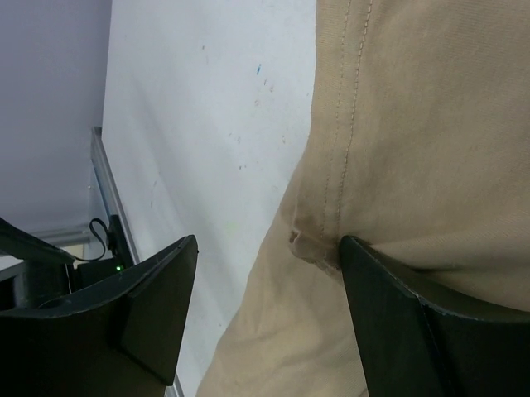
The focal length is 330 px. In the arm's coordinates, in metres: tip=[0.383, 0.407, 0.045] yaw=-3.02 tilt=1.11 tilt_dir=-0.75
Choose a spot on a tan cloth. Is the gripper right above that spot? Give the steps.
Tan cloth: at (415, 165)
Spot straight below the gripper: (292, 238)
Offset right in the picture ≈ 0.055 m
Offset up in the picture ≈ 0.036 m
Picture right, in the arm's axes = (cos(yaw), sin(yaw)) = (cos(-3.02), sin(-3.02)) = (-0.993, -0.121)
Picture up, in the arm's axes = (-sin(yaw), cos(yaw)) = (0.121, -0.993)
Move = offset right · picture right + offset up · picture up = 0.055 · (-0.993, -0.121) + 0.036 · (0.121, -0.993) = (-0.050, -0.042) m
Target = tip + move = (0.383, 0.407) + (-0.050, -0.042) = (0.333, 0.365) m
Distance to move = √((-0.050)² + (-0.042)²) = 0.065 m
Lined up (within 0.02 m)? 0.065 ≥ 0.02, so no
